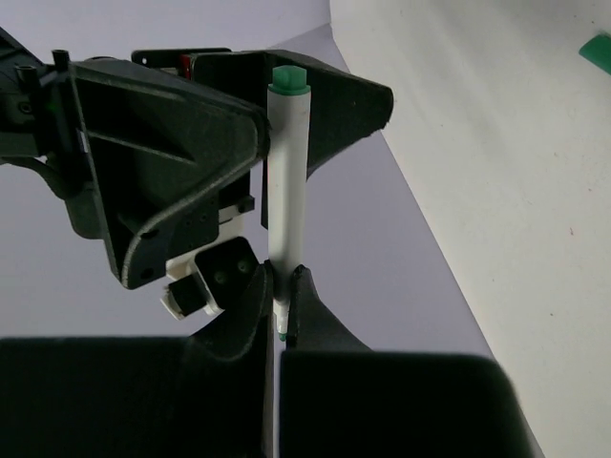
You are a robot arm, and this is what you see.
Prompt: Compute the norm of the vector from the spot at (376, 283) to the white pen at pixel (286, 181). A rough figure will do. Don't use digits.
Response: fifty-six centimetres

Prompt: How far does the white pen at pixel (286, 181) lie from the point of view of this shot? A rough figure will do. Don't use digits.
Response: twelve centimetres

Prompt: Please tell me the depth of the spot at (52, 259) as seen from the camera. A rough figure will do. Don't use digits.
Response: seventy centimetres

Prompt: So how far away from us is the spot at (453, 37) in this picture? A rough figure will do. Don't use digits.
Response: thirty-five centimetres

